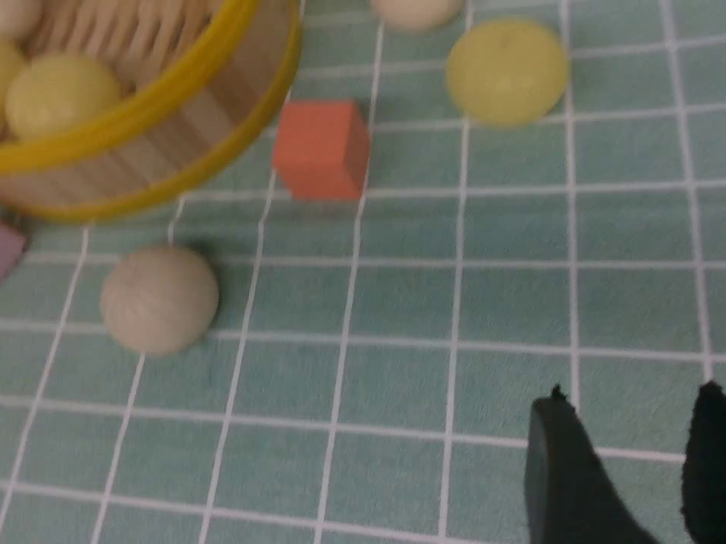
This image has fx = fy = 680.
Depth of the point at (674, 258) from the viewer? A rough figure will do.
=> The point at (674, 258) sits about 29 centimetres away.
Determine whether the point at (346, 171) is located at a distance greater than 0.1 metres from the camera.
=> yes
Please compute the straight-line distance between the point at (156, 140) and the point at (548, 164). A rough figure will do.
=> Roughly 18 centimetres.
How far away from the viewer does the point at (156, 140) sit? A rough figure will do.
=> 33 centimetres, roughly.
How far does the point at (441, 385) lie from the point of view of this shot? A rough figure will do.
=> The point at (441, 385) sits about 29 centimetres away.
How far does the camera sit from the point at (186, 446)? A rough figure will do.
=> That's 30 centimetres.
